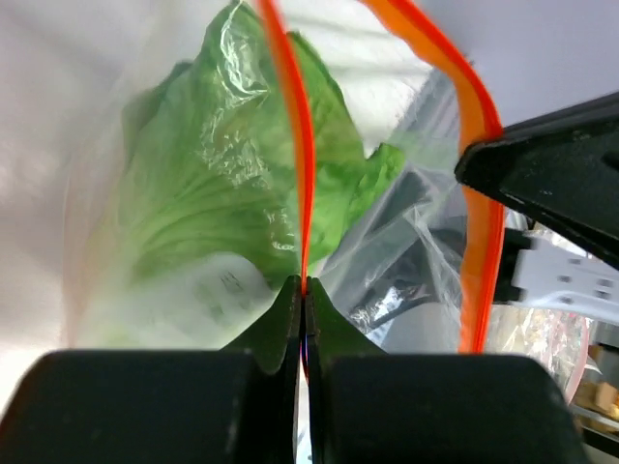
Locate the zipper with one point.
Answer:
[305,145]

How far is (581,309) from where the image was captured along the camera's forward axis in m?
0.324

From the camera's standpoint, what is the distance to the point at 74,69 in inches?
8.67

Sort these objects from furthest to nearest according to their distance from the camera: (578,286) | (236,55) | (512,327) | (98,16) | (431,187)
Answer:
(512,327) → (431,187) → (578,286) → (98,16) → (236,55)

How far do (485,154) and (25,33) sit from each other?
0.242 m

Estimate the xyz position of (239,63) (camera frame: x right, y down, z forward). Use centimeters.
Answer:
(-3.4, -8.2, 17.9)

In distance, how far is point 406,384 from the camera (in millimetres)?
32

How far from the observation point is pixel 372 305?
0.433 meters

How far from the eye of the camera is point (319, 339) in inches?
3.28

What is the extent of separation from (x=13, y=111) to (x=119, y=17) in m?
0.086

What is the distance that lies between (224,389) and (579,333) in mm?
868

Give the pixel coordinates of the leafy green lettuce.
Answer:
[242, 174]

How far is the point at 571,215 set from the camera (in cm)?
10.3

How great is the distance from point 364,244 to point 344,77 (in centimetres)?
17.9

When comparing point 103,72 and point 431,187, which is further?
point 431,187

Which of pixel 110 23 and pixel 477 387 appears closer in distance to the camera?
pixel 477 387

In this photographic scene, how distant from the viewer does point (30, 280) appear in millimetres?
219

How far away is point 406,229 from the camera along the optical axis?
434mm

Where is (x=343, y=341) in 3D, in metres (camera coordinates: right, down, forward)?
(0.007, 0.023, 0.083)
